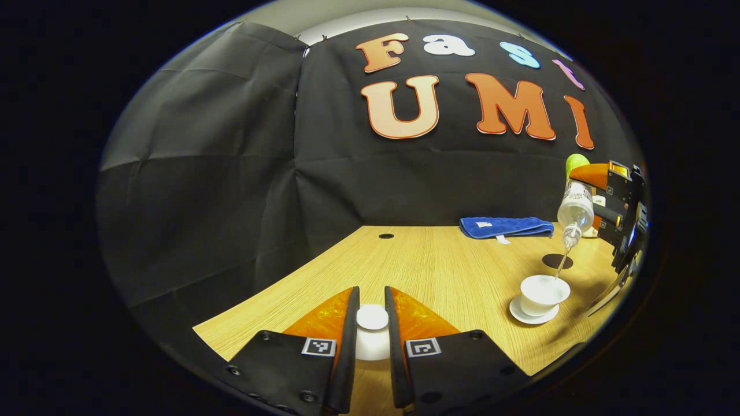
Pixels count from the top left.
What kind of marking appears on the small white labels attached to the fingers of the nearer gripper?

Black-and-white square marker patterns

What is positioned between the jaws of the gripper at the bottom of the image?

A white, round-topped object

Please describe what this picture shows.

A fisheye view shows a gripper at a wooden table, while another gripper on the right tilts a clear bottle over a white cup on a saucer, with colourful letters on a black backdrop behind.

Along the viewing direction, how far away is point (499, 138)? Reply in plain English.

The depth of point (499, 138) is 54.0 centimetres.

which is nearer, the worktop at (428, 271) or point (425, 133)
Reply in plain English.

The nearer to the camera, of the worktop at (428, 271) and point (425, 133), is the worktop at (428, 271).

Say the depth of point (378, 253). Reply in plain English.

The image puts point (378, 253) at a depth of 54.8 centimetres.

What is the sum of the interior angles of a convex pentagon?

540 degrees

